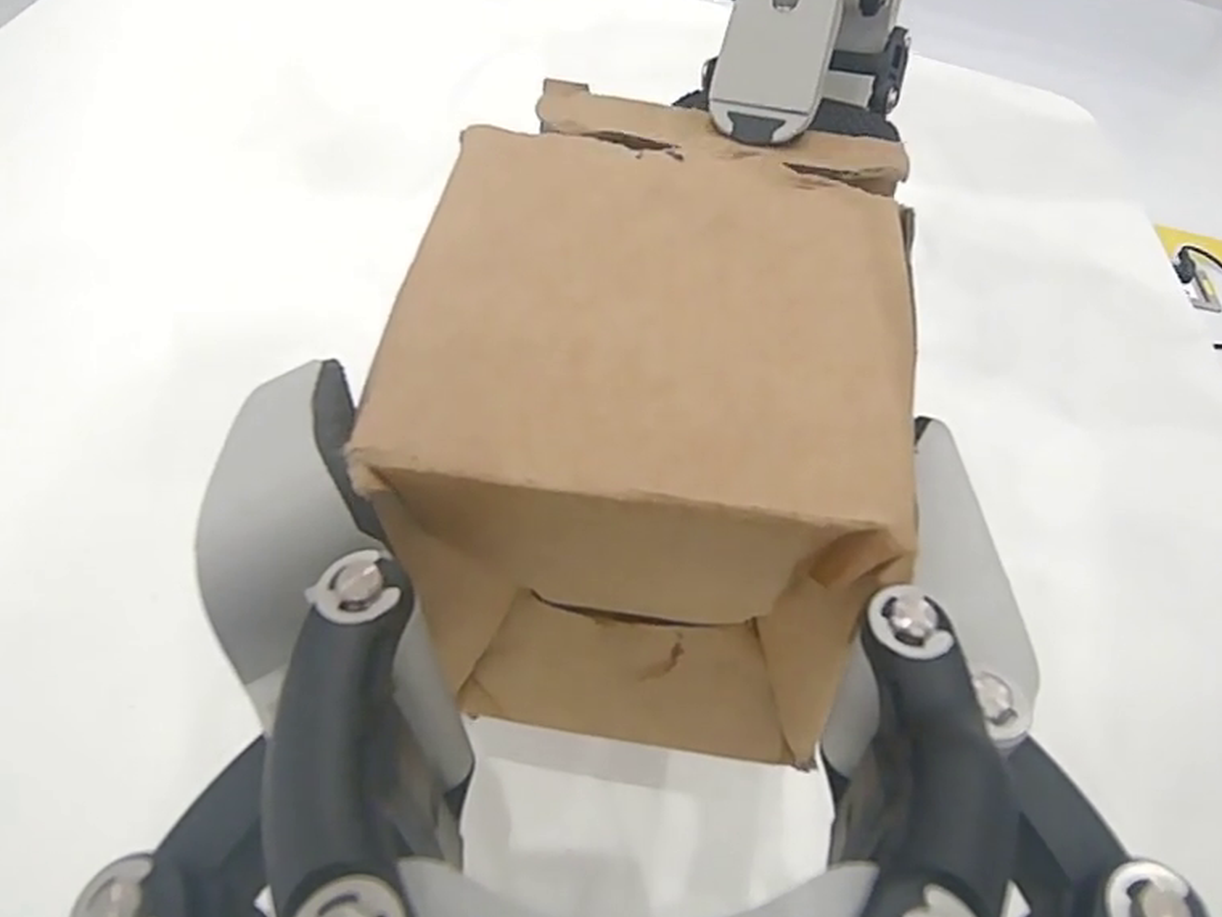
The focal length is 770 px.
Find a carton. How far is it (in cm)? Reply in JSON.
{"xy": [640, 338], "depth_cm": 10.4}
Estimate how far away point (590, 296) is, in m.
0.11
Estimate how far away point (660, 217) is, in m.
0.12
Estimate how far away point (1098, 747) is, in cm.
22.5
